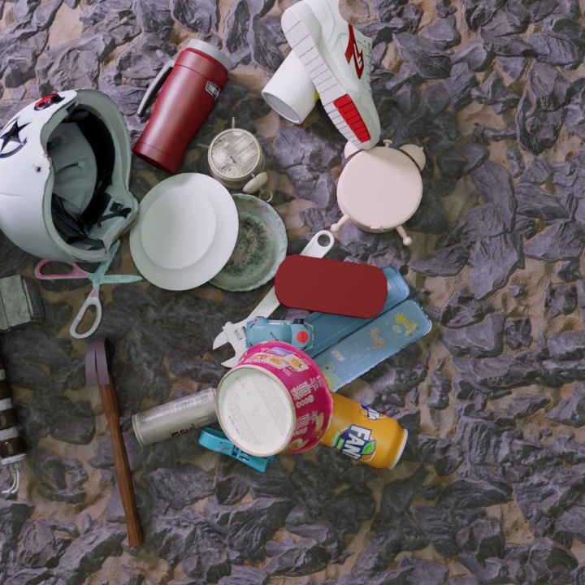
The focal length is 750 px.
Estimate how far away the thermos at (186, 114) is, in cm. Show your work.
Edges: (211, 44), (144, 160)
True span parallel to the image plane ≈ 21.1 cm
Apparent span = sqrt((211 - 144)^2 + (160 - 44)^2) = 134 px
Depth = focal length * true span / apparent span = 750 * 21.1 / 134 = 118.1 cm
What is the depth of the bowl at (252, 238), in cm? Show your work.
Edges: (257, 197), (231, 292)
True span parallel to the image plane ≈ 15.6 cm
Apparent span = sqrt((257 - 231)^2 + (292 - 197)^2) = 98 px
Depth = focal length * true span / apparent span = 750 * 15.6 / 98 = 119.4 cm
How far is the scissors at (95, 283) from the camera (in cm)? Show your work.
Edges: (73, 320), (143, 279)
True span parallel to the image plane ≈ 13.0 cm
Apparent span = sqrt((143 - 73)^2 + (320 - 279)^2) = 81 px
Depth = focal length * true span / apparent span = 750 * 13.0 / 81 = 120.4 cm
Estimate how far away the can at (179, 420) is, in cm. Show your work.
Edges: (134, 432), (216, 404)
True span parallel to the image plane ≈ 13.5 cm
Apparent span = sqrt((216 - 134)^2 + (432 - 404)^2) = 87 px
Depth = focal length * true span / apparent span = 750 * 13.5 / 87 = 116.4 cm
